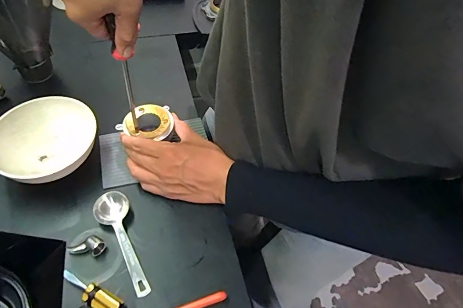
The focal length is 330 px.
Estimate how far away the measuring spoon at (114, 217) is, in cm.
40.2
